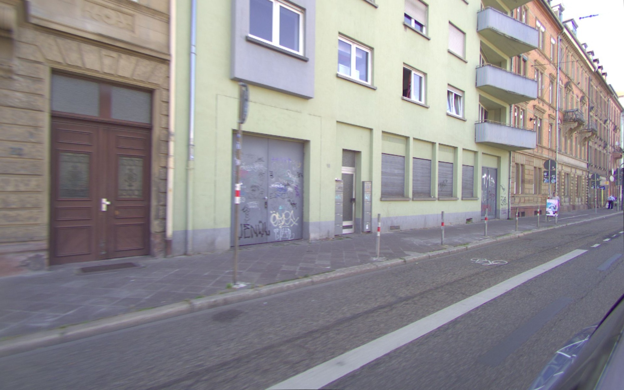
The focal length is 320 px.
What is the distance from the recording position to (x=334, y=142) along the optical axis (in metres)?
9.88

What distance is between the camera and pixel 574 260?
24.1ft

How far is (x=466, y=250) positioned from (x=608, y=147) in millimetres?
47527

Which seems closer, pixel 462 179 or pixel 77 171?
pixel 77 171

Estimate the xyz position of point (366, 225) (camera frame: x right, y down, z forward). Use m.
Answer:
(1.98, 1.12, 10.93)

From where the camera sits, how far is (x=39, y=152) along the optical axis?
5432 millimetres

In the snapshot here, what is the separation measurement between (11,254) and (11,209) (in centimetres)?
69

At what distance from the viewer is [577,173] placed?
2982 cm

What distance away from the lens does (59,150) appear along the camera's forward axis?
587cm

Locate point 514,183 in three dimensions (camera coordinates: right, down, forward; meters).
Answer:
(12.70, -0.43, 19.82)

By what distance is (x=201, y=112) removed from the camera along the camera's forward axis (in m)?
7.22

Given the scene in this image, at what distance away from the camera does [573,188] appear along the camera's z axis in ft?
97.7

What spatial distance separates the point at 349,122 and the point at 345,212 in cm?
284

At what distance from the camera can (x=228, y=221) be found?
767cm

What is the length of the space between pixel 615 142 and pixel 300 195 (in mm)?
55641

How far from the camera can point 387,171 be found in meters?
12.0

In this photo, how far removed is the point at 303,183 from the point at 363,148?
2.74m

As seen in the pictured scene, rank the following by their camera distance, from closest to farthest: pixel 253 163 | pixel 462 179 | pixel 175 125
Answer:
1. pixel 175 125
2. pixel 253 163
3. pixel 462 179

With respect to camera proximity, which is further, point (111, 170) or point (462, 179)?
point (462, 179)

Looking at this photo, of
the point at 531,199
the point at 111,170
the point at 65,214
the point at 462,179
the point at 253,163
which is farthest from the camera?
the point at 531,199

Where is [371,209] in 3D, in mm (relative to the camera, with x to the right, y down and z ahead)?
(2199, 593, 11129)

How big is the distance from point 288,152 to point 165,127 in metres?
3.43
